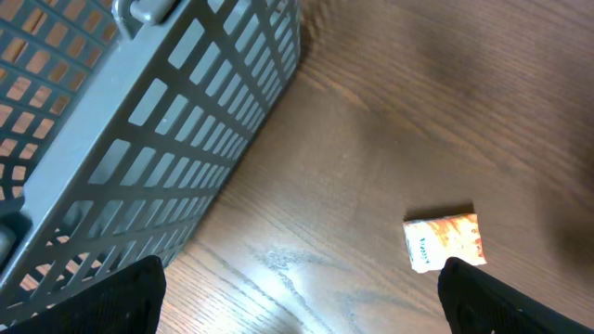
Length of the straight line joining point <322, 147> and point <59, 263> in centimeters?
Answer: 27.8 centimeters
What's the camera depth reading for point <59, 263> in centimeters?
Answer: 16.0 centimeters
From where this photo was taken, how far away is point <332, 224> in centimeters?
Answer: 36.3 centimeters
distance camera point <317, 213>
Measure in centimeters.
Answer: 36.7 centimeters
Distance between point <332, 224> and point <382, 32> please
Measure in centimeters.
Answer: 25.2 centimeters
